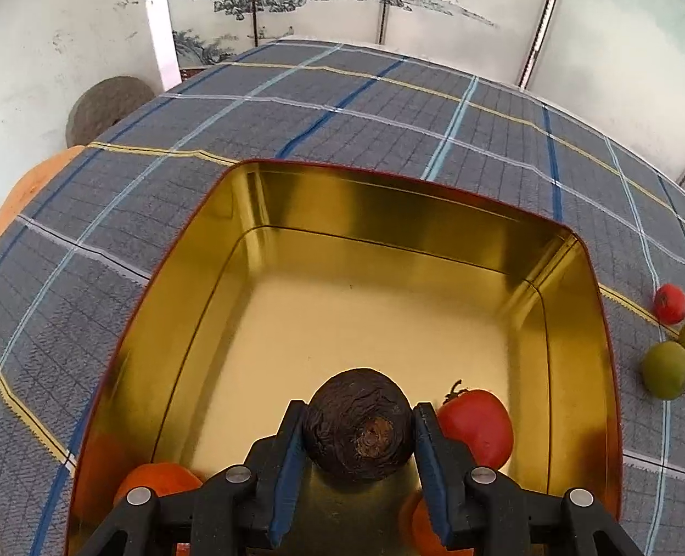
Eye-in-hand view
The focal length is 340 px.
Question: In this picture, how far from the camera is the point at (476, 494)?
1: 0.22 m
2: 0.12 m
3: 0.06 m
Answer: 3

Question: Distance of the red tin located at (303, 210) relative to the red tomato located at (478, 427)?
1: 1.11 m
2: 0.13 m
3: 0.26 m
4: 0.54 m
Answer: 2

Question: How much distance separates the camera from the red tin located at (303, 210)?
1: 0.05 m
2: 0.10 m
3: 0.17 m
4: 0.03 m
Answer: 3

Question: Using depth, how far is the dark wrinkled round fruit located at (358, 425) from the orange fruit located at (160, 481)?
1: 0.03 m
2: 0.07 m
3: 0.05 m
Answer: 2

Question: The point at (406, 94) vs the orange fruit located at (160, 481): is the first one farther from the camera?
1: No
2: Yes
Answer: 2

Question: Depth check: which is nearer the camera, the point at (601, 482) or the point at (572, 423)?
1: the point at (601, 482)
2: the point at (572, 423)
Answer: 1

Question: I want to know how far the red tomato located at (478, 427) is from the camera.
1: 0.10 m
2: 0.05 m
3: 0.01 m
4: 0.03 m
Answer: 1

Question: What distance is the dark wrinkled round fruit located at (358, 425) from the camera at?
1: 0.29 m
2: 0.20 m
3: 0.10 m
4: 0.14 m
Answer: 3

